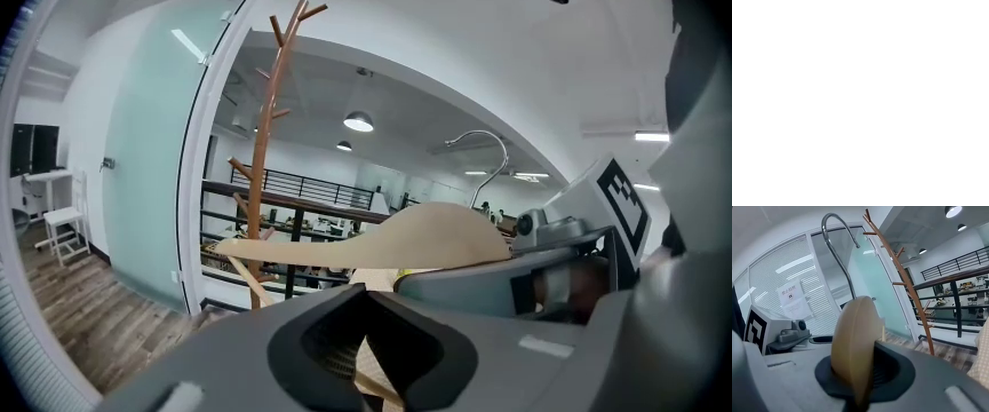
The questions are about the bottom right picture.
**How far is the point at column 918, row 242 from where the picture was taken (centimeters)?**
About 363.6 centimeters

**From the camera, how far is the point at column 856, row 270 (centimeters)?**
About 228.5 centimeters

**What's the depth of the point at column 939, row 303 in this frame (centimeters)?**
About 588.0 centimeters

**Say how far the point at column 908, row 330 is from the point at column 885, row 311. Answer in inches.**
About 25.8 inches

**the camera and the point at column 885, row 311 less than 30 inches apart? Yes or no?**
No

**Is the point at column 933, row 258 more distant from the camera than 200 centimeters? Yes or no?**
Yes

